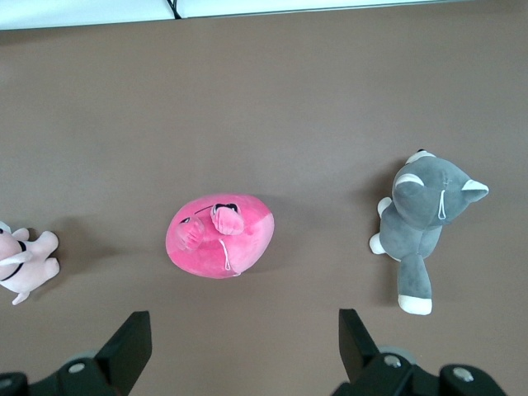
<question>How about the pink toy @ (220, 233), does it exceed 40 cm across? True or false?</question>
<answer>False</answer>
